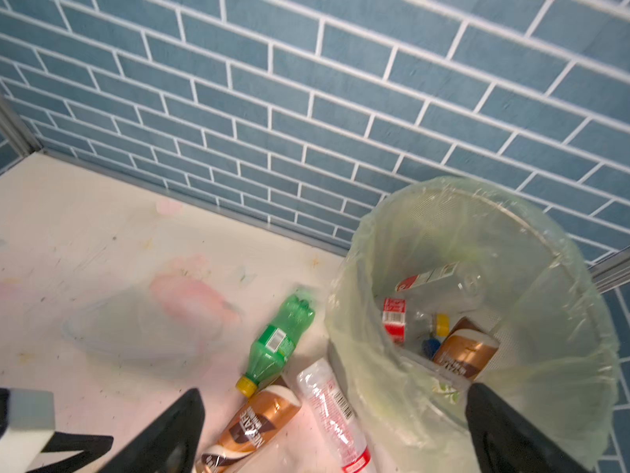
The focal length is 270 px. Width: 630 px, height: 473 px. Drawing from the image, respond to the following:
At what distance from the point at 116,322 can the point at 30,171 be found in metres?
0.393

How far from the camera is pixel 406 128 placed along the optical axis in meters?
0.386

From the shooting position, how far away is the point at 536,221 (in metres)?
0.315

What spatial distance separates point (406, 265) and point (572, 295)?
0.691 feet

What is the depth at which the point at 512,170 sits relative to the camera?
385 millimetres

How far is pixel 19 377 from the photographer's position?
0.398 metres

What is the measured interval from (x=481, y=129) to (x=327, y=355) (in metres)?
0.414

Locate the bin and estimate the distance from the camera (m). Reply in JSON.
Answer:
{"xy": [553, 253], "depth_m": 0.302}

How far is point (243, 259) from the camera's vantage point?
0.557 m

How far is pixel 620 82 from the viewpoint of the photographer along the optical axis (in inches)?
11.01

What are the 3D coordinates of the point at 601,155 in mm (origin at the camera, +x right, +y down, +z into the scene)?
(383, -102, 334)

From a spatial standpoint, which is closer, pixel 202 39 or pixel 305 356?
pixel 202 39

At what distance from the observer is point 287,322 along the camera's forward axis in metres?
0.438

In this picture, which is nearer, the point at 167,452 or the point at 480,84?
the point at 167,452

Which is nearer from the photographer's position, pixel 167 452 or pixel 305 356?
pixel 167 452

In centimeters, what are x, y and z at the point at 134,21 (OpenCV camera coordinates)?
(-24.6, -27.5, 39.4)

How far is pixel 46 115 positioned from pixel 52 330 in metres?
0.413

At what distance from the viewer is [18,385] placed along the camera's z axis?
0.392 meters
